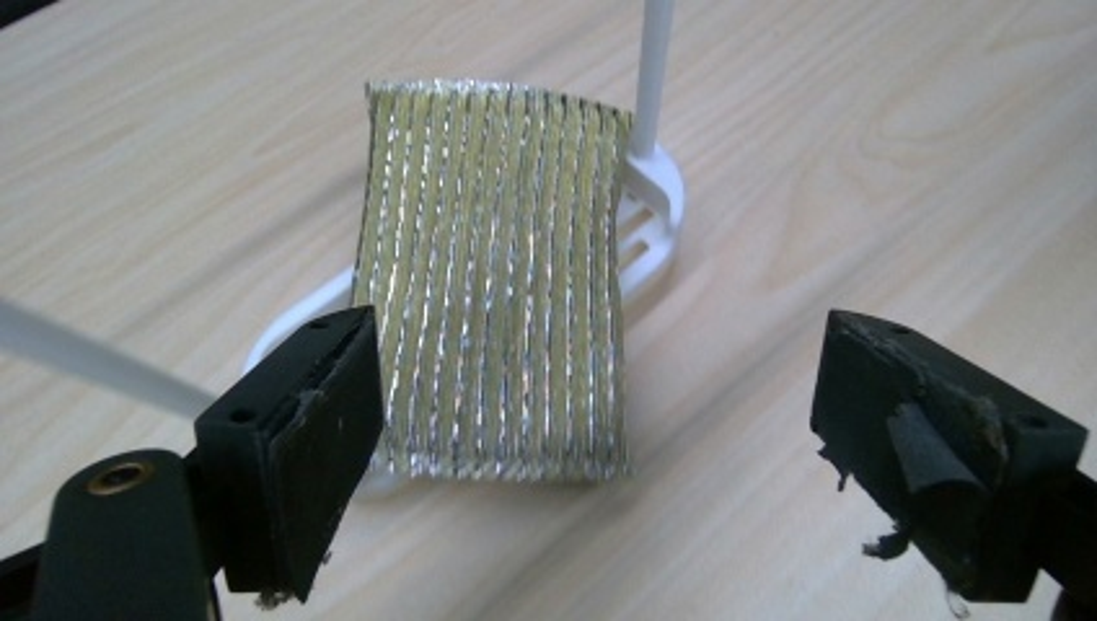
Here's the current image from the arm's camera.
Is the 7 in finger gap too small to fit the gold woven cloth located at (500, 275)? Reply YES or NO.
NO
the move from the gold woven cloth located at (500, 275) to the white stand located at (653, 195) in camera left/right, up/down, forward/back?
Right: 2.0 in, up: 1.2 in and forward: 1.1 in
